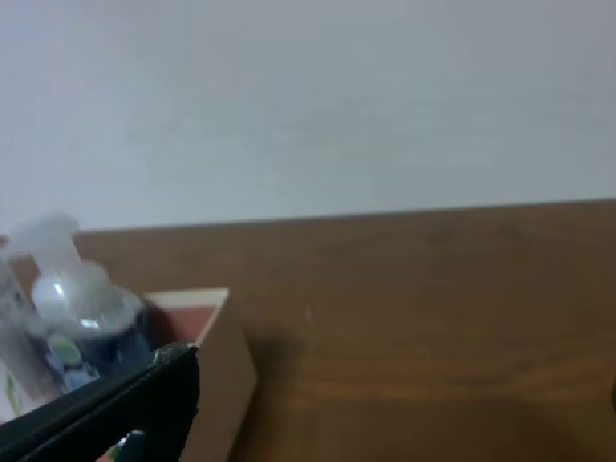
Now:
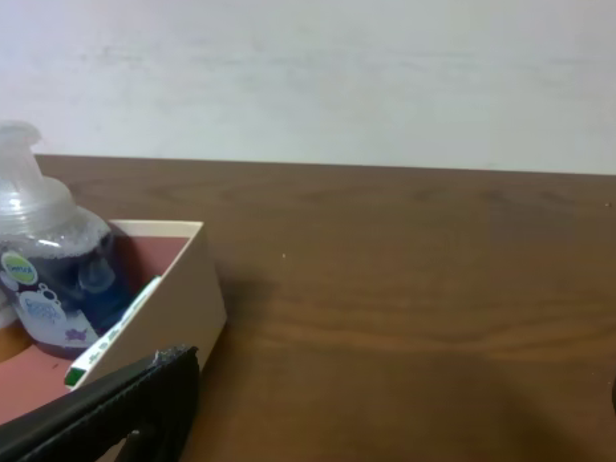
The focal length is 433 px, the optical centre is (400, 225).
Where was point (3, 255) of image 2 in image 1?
[49, 339]
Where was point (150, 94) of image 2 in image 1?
[175, 168]
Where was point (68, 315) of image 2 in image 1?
hidden
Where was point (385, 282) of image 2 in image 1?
[408, 330]
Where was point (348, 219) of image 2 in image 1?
[368, 270]
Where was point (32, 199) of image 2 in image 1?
[73, 285]
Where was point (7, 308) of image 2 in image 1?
[54, 388]
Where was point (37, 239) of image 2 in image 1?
[79, 321]
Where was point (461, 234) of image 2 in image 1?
[479, 274]
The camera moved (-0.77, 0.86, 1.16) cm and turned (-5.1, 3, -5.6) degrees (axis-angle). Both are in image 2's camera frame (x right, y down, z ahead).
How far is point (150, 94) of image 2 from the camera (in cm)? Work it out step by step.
In image 1: (175, 168)
Lens distortion: small
Corrected for the turn = (175, 168) rotated by (5.1, -3, 5.6) degrees = (150, 102)
Disparity in y = 102 - 94 = 8 px, too small to triangulate
Depth ≈ 58.1 cm
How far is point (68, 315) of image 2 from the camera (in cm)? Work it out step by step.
In image 1: hidden, so can't triangulate
Depth ≈ 27.3 cm
